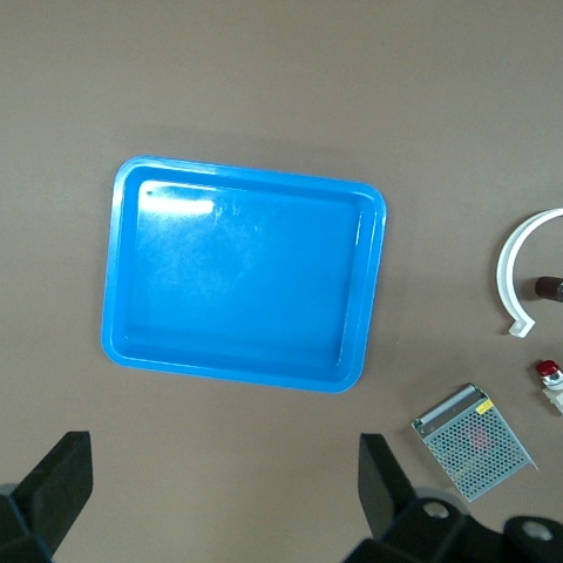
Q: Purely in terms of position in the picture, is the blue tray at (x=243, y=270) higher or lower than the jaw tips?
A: In the picture, the blue tray at (x=243, y=270) appears higher than the jaw tips.
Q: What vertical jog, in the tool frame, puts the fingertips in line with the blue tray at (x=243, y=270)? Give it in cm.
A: It's 4.6cm up.
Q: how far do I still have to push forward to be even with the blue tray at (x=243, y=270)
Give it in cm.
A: Still 43.0cm.
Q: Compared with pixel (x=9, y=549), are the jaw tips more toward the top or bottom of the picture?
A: The jaw tips are closer to the top edge than pixel (x=9, y=549).
